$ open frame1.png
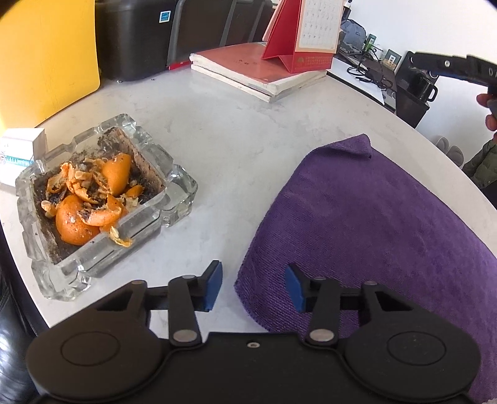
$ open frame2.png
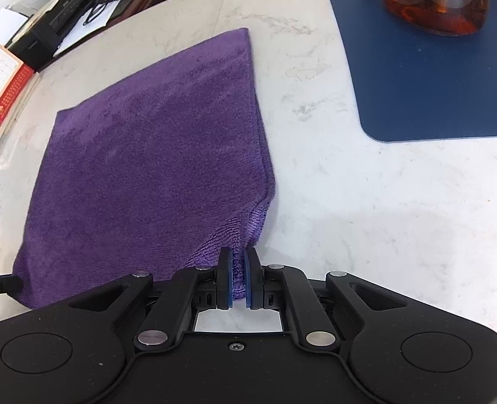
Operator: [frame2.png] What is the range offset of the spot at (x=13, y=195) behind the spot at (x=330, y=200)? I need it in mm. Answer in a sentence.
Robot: The range offset of the spot at (x=13, y=195) beyond the spot at (x=330, y=200) is 177 mm.
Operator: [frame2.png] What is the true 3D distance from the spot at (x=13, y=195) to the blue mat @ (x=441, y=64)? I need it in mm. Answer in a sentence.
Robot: The distance of the spot at (x=13, y=195) from the blue mat @ (x=441, y=64) is about 615 mm.
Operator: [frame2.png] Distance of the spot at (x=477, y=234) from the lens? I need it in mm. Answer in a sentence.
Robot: The distance between the lens and the spot at (x=477, y=234) is 140 mm.
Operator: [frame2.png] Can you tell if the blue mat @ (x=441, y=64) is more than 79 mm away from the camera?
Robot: yes
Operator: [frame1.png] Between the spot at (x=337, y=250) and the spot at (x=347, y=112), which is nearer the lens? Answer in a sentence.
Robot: Between the spot at (x=347, y=112) and the spot at (x=337, y=250), the one more in the foreground is the spot at (x=337, y=250).
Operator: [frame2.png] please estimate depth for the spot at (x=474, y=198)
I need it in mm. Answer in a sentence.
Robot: The camera depth at the spot at (x=474, y=198) is 148 mm.
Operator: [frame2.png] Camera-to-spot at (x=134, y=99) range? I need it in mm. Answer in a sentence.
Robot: The spot at (x=134, y=99) has a depth from the camera of 312 mm.
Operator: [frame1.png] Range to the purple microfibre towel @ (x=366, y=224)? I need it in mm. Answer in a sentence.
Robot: The z-distance from the camera to the purple microfibre towel @ (x=366, y=224) is 226 mm.
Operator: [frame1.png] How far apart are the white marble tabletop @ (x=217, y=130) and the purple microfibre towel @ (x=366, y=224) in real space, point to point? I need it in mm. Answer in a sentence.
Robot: From the white marble tabletop @ (x=217, y=130) to the purple microfibre towel @ (x=366, y=224) it is 204 mm.
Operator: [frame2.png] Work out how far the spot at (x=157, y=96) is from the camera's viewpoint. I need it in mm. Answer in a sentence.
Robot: Looking through the camera, the spot at (x=157, y=96) is about 295 mm away.
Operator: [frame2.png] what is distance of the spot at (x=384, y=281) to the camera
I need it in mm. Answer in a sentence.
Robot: The spot at (x=384, y=281) sits 154 mm from the camera.
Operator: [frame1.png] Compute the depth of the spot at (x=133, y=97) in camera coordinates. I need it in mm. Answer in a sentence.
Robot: From the lens, the spot at (x=133, y=97) is about 285 mm away.
